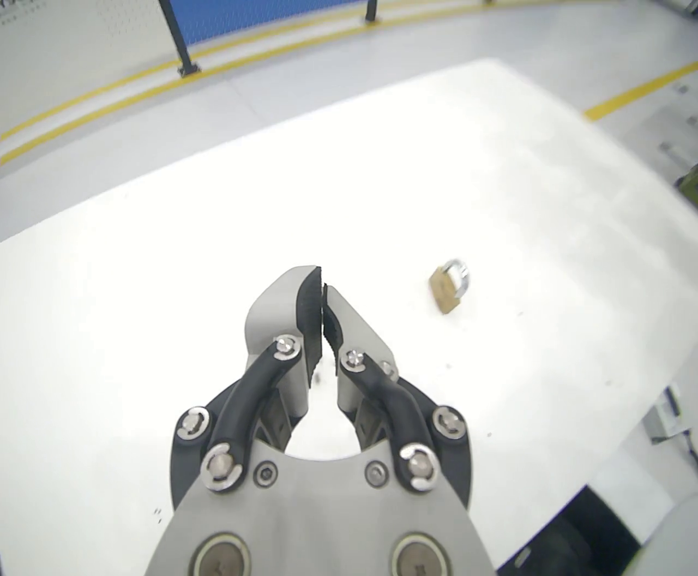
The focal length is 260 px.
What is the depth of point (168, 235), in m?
0.329
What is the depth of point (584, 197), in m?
0.363
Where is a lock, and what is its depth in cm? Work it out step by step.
Location: (451, 289)
Opposite edges: (442, 266), (460, 302)
Apparent size = sqrt((460 - 442)**2 + (302 - 266)**2) = 40 px
True size ~ 4.1 cm
Distance = focal length * true size / apparent size = 260 * 4.1 / 40 = 26.6 cm
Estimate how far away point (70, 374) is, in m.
0.257
